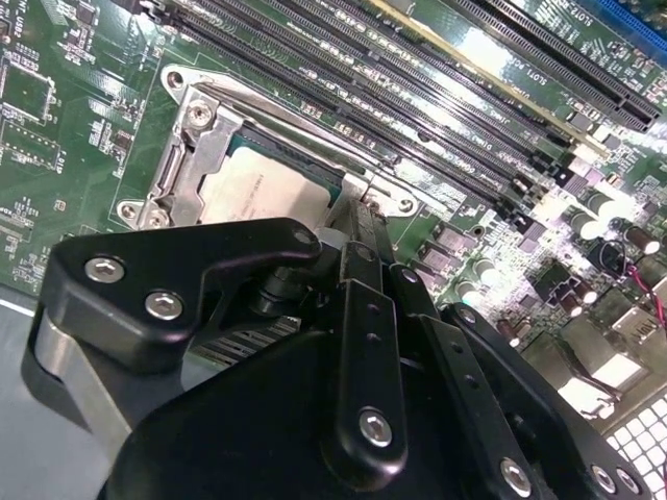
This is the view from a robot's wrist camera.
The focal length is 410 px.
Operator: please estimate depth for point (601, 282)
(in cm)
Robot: Roughly 17.8cm from the viewpoint.
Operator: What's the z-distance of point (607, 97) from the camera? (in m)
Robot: Estimated at 0.133m.
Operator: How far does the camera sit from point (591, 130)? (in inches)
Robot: Somewhere near 5.8in.
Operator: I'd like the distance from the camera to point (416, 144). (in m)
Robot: 0.150m or so.
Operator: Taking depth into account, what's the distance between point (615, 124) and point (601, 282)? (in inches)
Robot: roughly 2.7in
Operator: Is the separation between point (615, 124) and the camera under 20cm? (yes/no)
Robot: Yes
